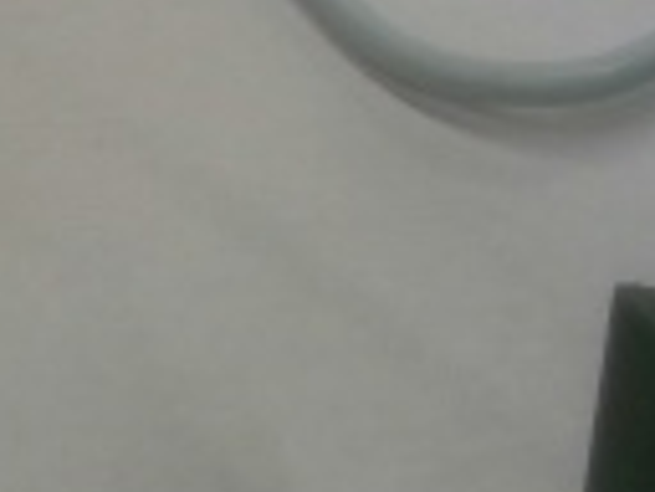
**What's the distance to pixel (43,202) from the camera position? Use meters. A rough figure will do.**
0.19 meters or so.

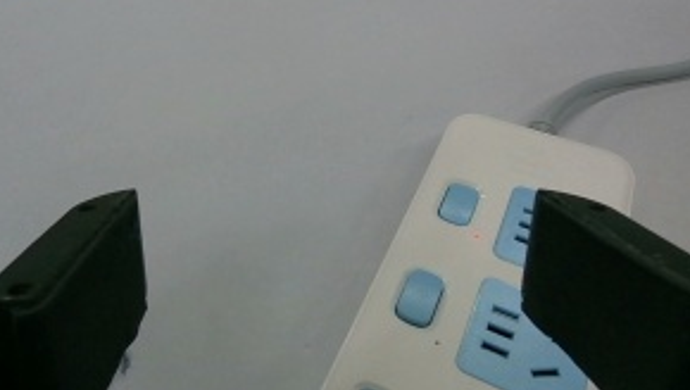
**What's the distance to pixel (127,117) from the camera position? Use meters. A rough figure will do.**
0.25 meters or so.

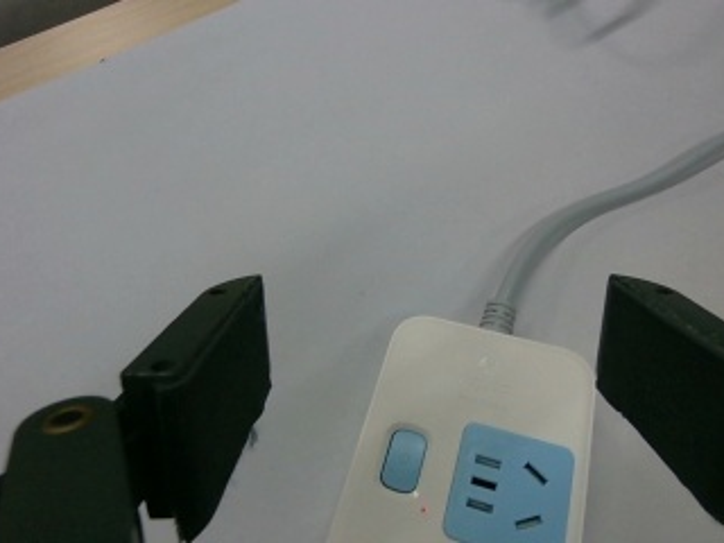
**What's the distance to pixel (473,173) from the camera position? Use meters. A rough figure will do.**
0.24 meters or so.

